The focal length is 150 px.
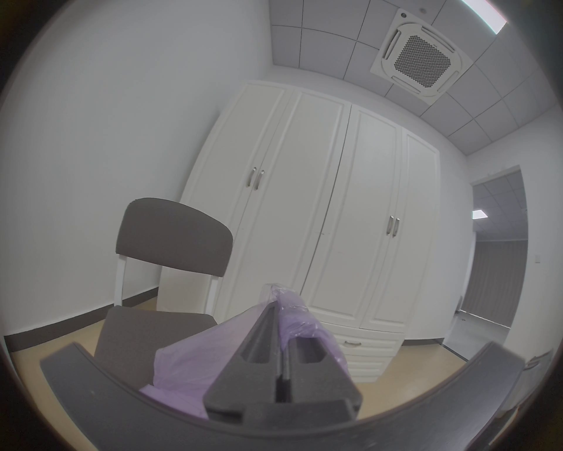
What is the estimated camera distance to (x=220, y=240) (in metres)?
0.526

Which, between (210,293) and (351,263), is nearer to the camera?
(210,293)

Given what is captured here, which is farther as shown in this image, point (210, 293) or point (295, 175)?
point (295, 175)

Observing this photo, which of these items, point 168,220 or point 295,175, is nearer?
point 168,220

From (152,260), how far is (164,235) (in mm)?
90

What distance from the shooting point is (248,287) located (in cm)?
73.2

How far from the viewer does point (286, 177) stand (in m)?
0.766

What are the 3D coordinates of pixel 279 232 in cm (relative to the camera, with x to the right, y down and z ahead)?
(-1.2, 3.0, 74.8)

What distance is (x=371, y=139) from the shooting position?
775mm

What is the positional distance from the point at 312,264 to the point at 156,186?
1.027 metres

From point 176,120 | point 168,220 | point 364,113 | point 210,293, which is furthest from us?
point 364,113

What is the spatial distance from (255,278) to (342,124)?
1019 mm

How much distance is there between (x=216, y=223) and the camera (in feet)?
1.700

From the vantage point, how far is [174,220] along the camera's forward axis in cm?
41.6

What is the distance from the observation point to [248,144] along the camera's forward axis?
784 millimetres

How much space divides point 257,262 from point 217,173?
1.730ft

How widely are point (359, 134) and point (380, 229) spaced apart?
58.5 cm

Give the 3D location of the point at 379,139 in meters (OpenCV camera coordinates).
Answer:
(0.621, -0.542, 0.774)

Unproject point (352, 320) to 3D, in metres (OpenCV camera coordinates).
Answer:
(0.392, 0.521, 0.705)

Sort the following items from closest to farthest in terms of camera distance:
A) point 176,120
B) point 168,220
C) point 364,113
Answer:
point 168,220
point 176,120
point 364,113

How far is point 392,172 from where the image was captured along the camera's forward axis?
0.759 meters

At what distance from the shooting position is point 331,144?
0.776 meters

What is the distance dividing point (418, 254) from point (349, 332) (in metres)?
0.620
